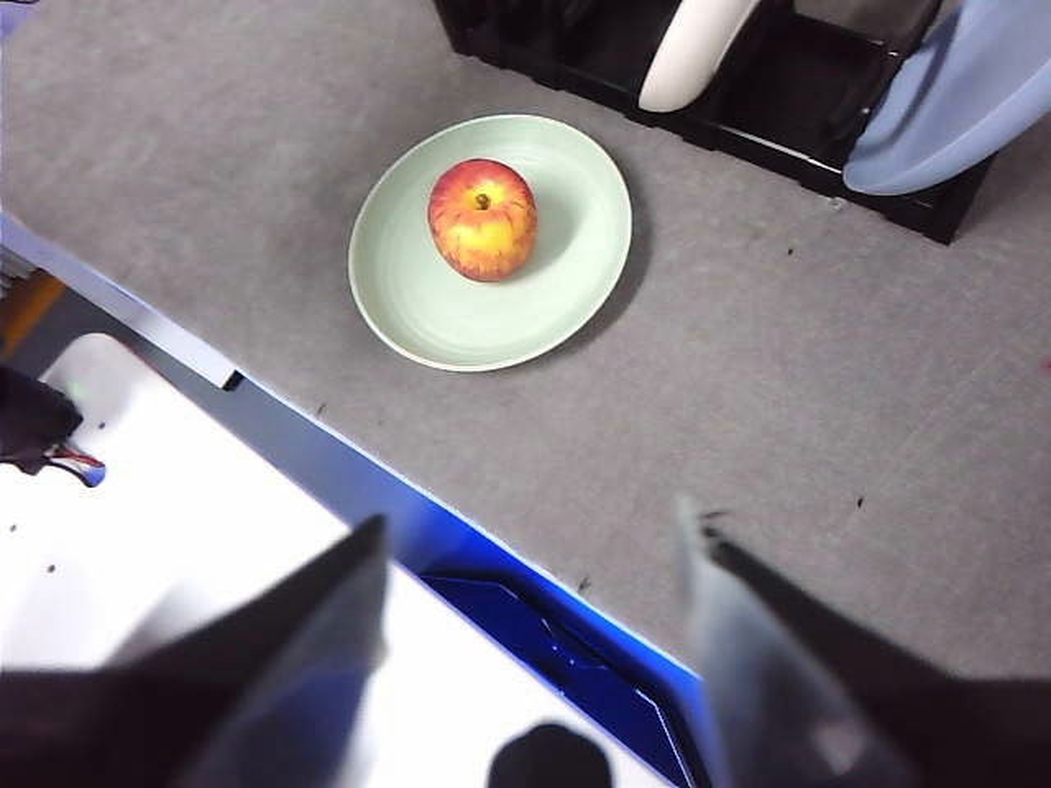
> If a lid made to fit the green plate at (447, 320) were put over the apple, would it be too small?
no
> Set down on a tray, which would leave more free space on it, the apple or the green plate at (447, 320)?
the apple
